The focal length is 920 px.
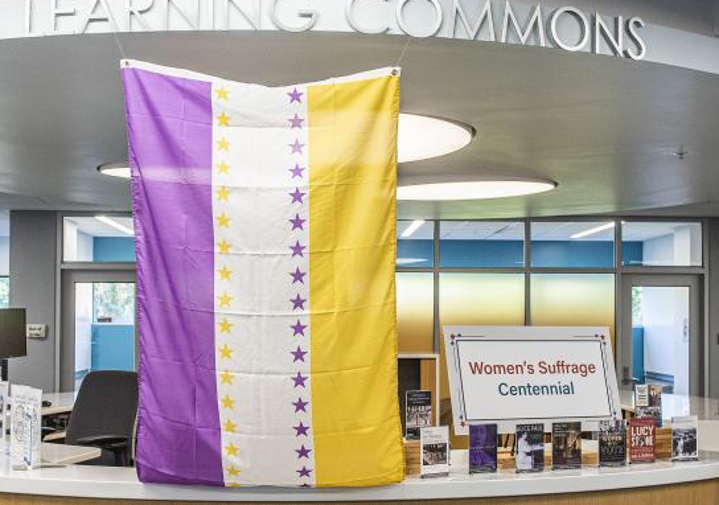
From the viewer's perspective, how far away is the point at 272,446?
2.75 meters

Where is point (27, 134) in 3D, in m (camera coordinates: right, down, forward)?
(-2.05, -0.72, 5.74)

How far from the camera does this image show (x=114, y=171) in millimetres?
7183

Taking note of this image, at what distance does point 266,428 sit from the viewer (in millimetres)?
2745

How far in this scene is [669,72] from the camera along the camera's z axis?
4.19 meters

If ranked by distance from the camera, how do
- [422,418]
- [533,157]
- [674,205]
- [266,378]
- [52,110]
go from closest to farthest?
[266,378]
[422,418]
[52,110]
[533,157]
[674,205]

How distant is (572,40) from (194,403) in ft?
7.14

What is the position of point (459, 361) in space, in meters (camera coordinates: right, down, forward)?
(0.39, 0.43, 3.56)

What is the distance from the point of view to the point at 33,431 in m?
3.29

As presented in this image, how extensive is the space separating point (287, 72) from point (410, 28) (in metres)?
0.88

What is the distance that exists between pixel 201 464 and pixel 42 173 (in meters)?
5.14

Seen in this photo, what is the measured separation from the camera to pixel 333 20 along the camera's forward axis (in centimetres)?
358

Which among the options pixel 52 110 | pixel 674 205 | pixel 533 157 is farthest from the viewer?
pixel 674 205

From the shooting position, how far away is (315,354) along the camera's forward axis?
8.96 feet

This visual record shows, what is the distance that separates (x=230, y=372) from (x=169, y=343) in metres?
0.21

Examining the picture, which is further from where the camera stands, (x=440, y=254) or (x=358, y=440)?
(x=440, y=254)

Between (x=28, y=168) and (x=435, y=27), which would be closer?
(x=435, y=27)

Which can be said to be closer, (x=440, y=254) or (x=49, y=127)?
(x=49, y=127)

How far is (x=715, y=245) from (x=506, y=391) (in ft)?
26.5

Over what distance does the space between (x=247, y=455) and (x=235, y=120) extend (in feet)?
3.31

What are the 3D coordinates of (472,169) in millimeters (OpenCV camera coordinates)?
(888, -643, 7314)

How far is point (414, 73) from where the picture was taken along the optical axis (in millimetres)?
4301

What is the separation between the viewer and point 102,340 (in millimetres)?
10888
